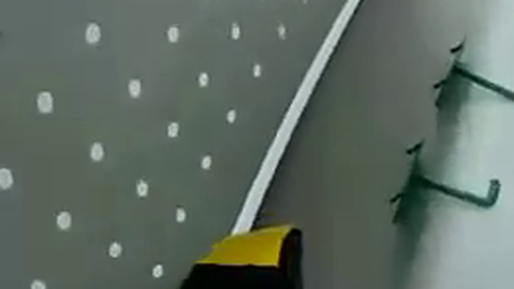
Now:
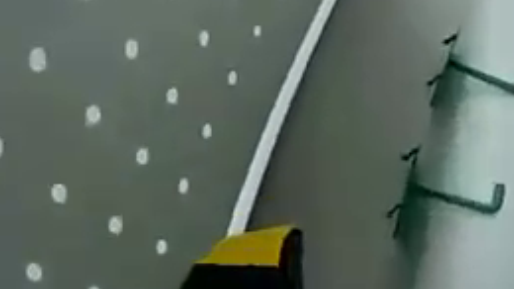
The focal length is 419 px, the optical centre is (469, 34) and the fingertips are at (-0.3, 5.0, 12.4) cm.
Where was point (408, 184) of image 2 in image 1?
[411, 175]
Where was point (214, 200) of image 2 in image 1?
[220, 207]
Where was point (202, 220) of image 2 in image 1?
[206, 228]
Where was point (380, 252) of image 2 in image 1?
[382, 237]
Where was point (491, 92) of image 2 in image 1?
[493, 97]
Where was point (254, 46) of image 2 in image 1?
[276, 45]
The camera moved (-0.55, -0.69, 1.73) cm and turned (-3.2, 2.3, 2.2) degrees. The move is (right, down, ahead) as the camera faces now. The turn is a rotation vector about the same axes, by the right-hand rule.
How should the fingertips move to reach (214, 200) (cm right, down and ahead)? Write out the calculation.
In image 1: (220, 207)
Lens distortion: too large to triangulate
Depth ≈ 14.0 cm
Right of the camera ≈ -10.6 cm
Down from the camera ≈ 6.9 cm
Offset = (right, down, depth) - fingertips = (-10.6, 6.9, 14.0) - (-0.3, 5.0, 12.4) = (-10.3, 1.9, 1.6) cm
If I closed now, would that point be between the fingertips? no
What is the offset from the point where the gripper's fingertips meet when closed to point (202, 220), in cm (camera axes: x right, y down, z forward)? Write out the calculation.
In image 1: (206, 228)
Lens distortion: too large to triangulate
Depth ≈ 13.1 cm
Right of the camera ≈ -10.7 cm
Down from the camera ≈ 7.5 cm
Offset = (right, down, depth) - fingertips = (-10.7, 7.5, 13.1) - (-0.3, 5.0, 12.4) = (-10.4, 2.5, 0.7) cm
If I closed now, would that point be between the fingertips? no
